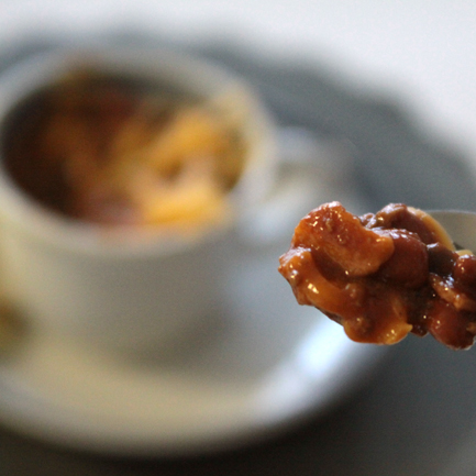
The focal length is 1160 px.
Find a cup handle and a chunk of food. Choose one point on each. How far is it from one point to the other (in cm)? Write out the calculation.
Cup handle: pixel (300, 184), depth ≈ 38.3 cm
Chunk of food: pixel (393, 277), depth ≈ 22.3 cm
Difference in the image plane ≈ 3.6 cm
Depth difference = 38.3 - 22.3 = 16.0 cm
Total distance = √(difference in the image plane² + depth difference²) = √(3.6² + 16.0²) = 16.4 cm
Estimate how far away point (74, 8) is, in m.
0.507
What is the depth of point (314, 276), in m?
0.221
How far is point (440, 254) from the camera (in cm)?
22.9
